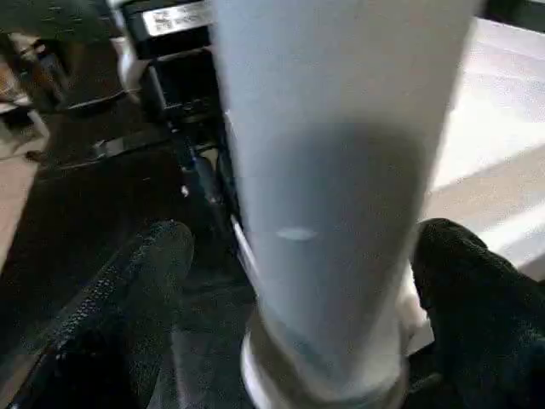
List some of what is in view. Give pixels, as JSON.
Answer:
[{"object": "white label", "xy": [175, 17]}, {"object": "upright table leg", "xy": [335, 196]}]

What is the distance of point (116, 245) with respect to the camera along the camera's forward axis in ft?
0.828
